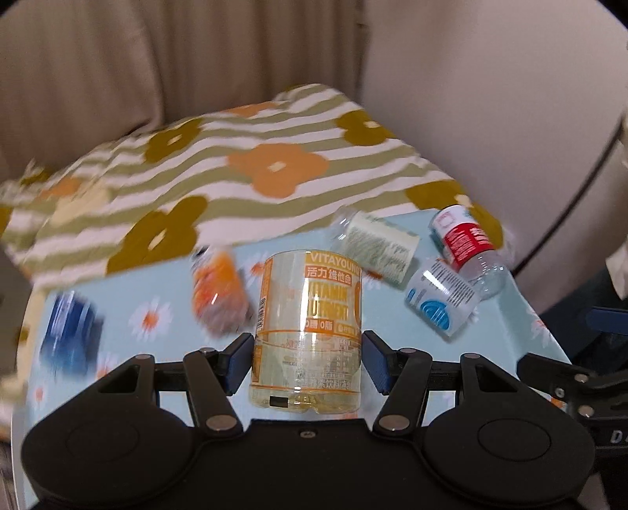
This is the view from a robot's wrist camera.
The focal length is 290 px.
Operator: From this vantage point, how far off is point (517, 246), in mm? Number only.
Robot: 740
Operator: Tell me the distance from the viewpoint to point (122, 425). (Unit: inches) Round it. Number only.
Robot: 2
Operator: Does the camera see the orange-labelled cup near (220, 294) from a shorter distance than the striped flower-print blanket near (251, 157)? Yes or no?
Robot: Yes.
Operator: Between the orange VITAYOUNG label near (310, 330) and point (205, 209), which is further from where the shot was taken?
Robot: point (205, 209)
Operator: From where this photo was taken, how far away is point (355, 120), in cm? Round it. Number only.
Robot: 98
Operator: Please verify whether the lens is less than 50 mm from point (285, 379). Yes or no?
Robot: No.
